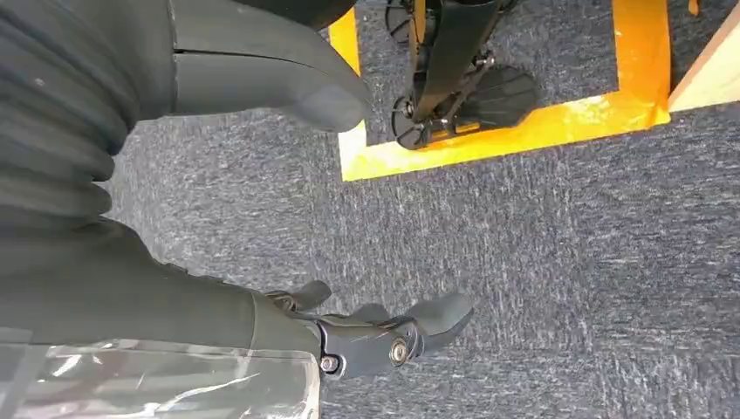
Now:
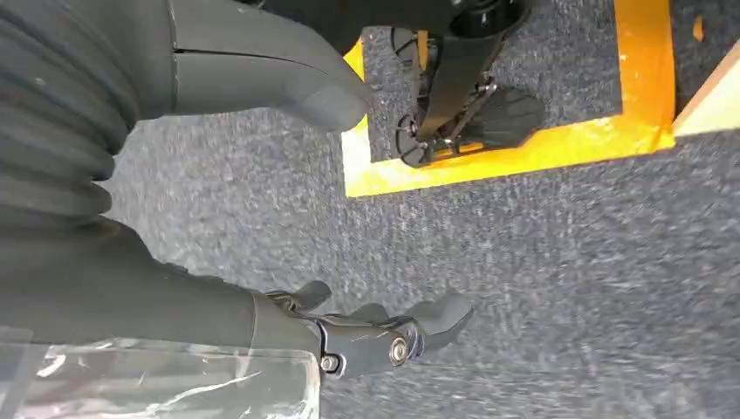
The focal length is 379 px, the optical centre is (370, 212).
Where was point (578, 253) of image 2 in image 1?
[575, 231]
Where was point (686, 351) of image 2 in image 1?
[679, 323]
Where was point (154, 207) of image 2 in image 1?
[148, 196]
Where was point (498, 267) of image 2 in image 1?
[496, 247]
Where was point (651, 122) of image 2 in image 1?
[647, 99]
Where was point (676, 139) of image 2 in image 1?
[672, 114]
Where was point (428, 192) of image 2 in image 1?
[425, 174]
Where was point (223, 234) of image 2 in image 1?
[219, 221]
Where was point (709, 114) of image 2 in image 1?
[704, 88]
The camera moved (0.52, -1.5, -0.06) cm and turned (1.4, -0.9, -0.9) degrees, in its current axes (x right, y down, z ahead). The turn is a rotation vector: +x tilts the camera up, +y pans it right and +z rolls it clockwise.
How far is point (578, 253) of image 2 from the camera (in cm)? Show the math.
In image 1: (575, 231)
Lens distortion: small
With the camera's turn undone = (575, 231) rotated by (-1.4, 0.9, 0.9) degrees = (583, 244)
Parallax in y = 244 - 253 = -9 px, too small to triangulate
Depth ≈ 55.5 cm
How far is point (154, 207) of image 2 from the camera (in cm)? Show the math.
In image 1: (148, 196)
Lens distortion: small
With the camera's turn undone = (148, 196) rotated by (-1.4, 0.9, 0.9) degrees = (156, 202)
Parallax in y = 202 - 207 = -5 px, too small to triangulate
Depth ≈ 107.5 cm
